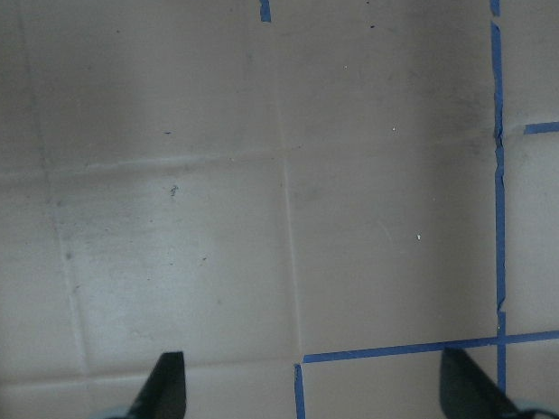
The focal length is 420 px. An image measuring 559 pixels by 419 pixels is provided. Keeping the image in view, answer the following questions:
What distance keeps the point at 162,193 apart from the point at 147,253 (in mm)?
69

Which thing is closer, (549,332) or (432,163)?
(432,163)

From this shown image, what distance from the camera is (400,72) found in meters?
0.438

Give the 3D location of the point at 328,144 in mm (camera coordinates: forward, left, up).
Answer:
(448, -53, 71)

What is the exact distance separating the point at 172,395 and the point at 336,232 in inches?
13.72

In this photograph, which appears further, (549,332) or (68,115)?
(549,332)

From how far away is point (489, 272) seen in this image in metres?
0.471

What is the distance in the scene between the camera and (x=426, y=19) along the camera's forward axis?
43.0cm

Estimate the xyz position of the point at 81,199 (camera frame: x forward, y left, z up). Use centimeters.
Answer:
(45.4, 21.5, 1.1)

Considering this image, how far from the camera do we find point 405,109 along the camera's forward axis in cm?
44.4

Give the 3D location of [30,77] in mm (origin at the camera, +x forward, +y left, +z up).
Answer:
(434, 260, 138)

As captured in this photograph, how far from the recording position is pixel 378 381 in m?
0.490

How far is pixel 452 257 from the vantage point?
46.8 cm

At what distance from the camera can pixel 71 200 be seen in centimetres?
45.4

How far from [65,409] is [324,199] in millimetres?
390

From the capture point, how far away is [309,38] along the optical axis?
432 mm

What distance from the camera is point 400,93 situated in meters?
0.441

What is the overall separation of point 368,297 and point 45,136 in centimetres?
39.3

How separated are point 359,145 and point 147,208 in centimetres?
24.0

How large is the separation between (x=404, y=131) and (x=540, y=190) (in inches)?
6.56
